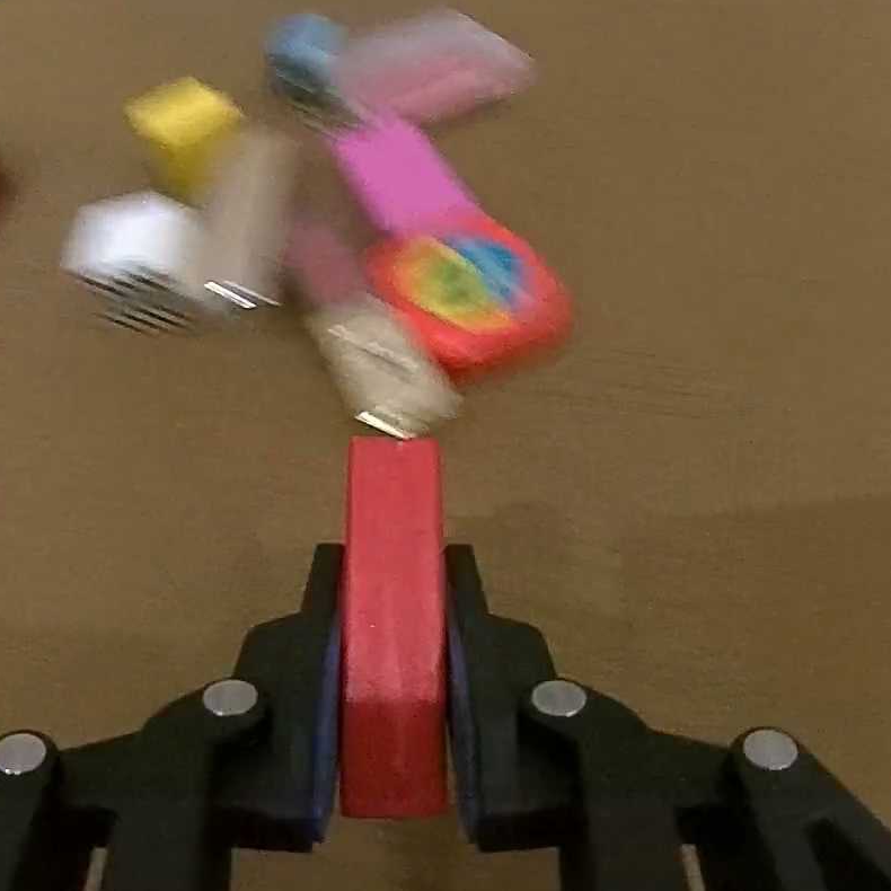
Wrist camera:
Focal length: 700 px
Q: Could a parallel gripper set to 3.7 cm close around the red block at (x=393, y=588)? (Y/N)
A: Y
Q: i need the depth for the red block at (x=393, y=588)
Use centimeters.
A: Around 10.0 cm.
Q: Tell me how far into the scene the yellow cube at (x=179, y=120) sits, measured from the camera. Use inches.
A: 9.1 in, roughly.
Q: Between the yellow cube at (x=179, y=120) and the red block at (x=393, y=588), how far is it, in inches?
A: Approximately 7.8 in.
